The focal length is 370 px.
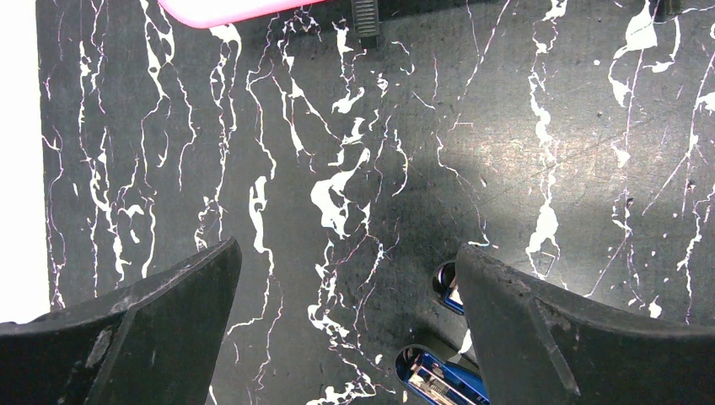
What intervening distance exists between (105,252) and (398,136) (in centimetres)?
25.0

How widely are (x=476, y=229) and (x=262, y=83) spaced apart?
0.543ft

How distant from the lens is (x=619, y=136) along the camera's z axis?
0.188 m

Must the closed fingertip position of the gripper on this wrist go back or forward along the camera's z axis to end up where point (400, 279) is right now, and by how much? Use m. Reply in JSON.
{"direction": "forward", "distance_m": 0.076}

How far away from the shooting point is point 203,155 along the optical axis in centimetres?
25.9

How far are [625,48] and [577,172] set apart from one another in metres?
0.066

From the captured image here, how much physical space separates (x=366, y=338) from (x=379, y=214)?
0.081m

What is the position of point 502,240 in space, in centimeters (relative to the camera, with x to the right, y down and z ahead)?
(8.6, 1.9, 20.8)

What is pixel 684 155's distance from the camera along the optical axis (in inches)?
7.12

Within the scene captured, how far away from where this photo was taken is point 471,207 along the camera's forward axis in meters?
0.211

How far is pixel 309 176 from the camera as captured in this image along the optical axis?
237 millimetres

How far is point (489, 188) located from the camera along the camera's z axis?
0.208m

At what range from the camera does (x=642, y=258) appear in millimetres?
189

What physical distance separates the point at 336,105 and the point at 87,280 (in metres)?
0.254

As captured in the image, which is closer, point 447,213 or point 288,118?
point 447,213

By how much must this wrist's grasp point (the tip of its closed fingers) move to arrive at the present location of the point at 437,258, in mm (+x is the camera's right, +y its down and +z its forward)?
(54, 14, 69)

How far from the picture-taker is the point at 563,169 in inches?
7.72

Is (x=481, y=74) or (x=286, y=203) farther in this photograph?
(x=286, y=203)

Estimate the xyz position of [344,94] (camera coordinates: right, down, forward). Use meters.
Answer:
(-0.004, -0.070, 0.227)

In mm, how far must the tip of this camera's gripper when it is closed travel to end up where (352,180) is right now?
87

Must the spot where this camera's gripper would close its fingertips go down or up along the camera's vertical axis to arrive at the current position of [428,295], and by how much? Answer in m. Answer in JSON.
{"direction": "down", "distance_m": 0.037}

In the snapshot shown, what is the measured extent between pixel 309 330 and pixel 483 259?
0.519 ft

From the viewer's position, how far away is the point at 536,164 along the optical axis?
200mm

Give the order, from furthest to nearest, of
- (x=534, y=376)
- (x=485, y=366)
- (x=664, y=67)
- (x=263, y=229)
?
(x=263, y=229)
(x=664, y=67)
(x=485, y=366)
(x=534, y=376)

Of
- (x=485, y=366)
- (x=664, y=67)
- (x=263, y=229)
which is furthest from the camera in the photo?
(x=263, y=229)

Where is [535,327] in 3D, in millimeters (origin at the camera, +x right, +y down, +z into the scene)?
(43, 28, 85)

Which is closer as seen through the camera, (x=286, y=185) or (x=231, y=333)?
(x=286, y=185)
